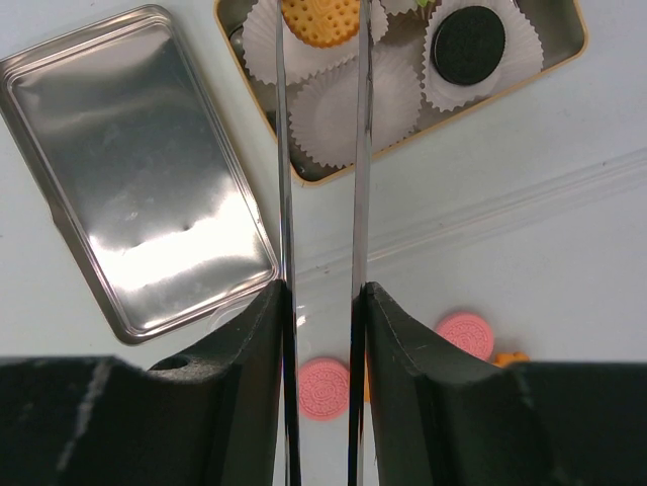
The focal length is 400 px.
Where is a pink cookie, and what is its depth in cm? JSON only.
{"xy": [325, 379], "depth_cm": 27.6}
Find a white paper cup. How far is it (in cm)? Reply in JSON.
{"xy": [522, 61], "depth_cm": 24.8}
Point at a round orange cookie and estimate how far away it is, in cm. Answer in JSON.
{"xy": [321, 22], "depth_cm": 21.3}
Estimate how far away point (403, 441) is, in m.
0.067
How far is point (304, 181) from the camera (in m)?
0.223
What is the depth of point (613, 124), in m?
0.283
